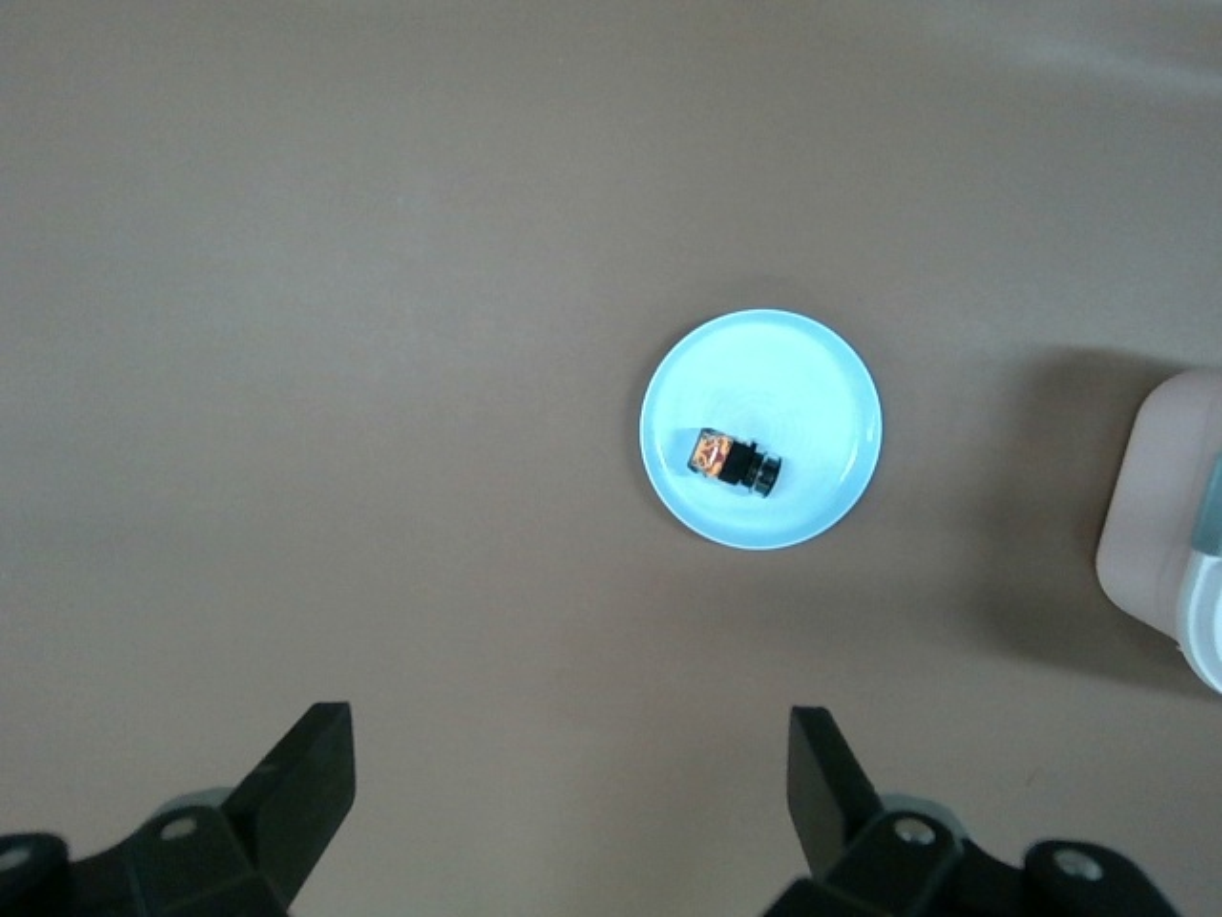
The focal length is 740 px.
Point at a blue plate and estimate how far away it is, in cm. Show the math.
Pixel: (770, 377)
Edges: (640, 429), (881, 429)
Apparent size = 881 - 640 = 241 px
True size ≈ 18.6 cm
Distance from the camera = focal length * true size / apparent size = 740 * 18.6 / 241 = 57.1 cm
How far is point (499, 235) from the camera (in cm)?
57.9
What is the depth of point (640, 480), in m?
0.60
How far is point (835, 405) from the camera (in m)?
0.58
